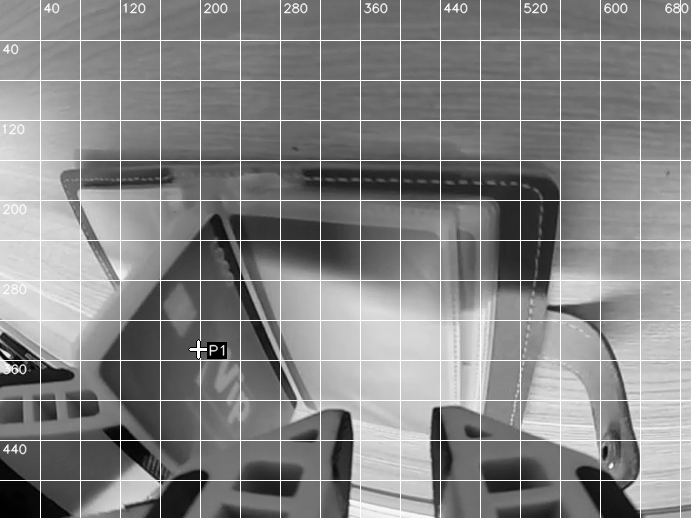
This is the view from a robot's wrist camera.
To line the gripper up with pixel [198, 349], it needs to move 5.1 cm left.
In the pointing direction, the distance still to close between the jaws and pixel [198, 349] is 2.0 cm.
